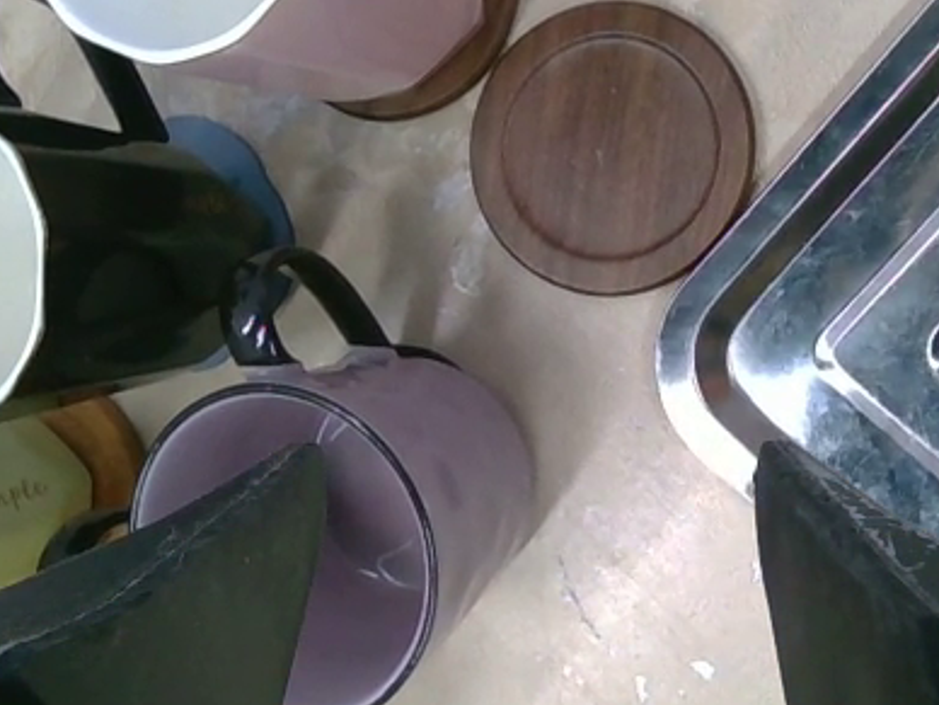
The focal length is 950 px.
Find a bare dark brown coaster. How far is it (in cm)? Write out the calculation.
Location: (613, 136)
Edge pixels: (508, 250), (714, 44)
Size in the image = √((714 - 508)² + (250 - 44)²) = 291 px
Actual size ≈ 8.9 cm
Depth = focal length × actual size / size in the image = 950 × 8.9 / 291 = 29.1 cm
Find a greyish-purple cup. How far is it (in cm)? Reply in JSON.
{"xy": [429, 483], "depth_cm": 23.0}
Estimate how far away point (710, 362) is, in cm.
28.7
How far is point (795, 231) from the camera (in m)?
0.28
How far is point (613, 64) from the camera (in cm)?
28.9
